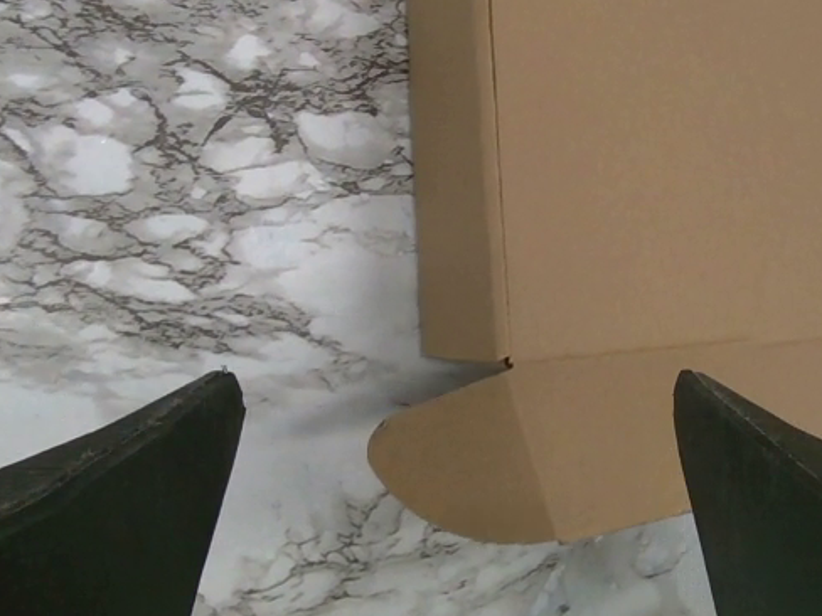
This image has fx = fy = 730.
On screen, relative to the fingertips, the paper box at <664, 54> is higher.
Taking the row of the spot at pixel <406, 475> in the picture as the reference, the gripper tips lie above it.
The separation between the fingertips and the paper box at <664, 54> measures 0.195 meters.
